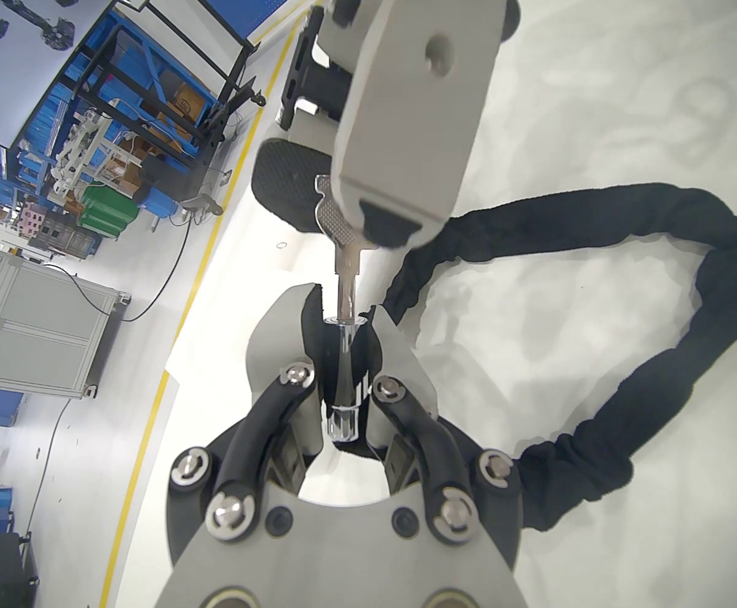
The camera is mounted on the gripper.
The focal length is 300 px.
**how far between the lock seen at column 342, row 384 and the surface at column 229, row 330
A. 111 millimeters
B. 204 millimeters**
B

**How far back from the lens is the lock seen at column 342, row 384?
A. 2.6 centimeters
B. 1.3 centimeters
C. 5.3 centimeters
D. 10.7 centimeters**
D

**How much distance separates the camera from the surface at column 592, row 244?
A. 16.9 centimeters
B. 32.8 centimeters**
A

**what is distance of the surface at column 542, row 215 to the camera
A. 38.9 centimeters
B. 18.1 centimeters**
B

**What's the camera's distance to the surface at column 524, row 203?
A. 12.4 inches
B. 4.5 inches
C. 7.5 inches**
C

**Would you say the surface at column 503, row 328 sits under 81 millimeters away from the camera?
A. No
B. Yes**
A

